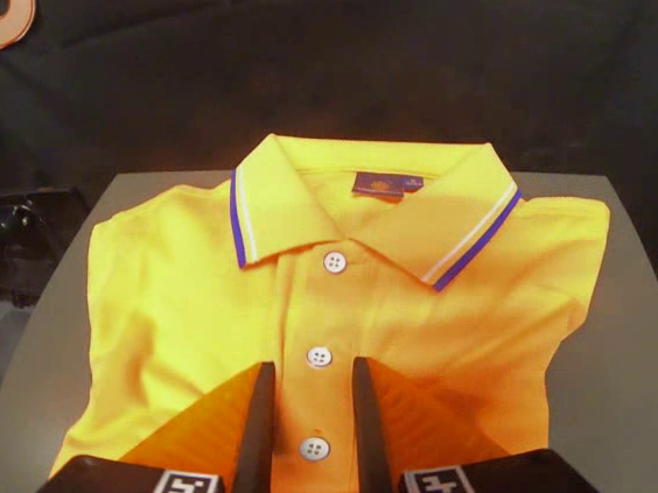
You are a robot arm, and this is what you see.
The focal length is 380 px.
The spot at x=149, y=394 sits 15.1 centimetres from the camera.
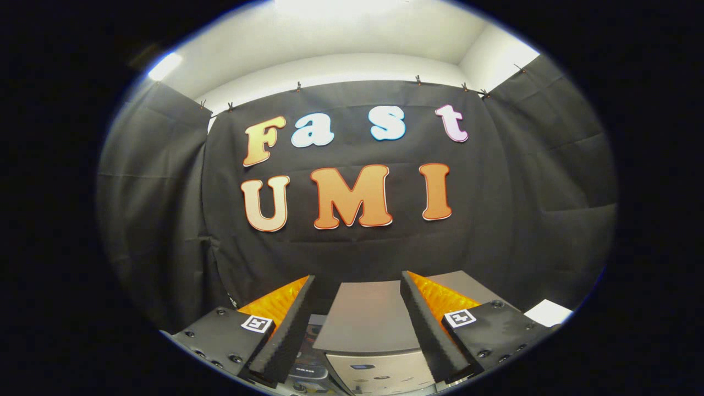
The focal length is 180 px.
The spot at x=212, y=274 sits 74.7 centimetres from the camera.
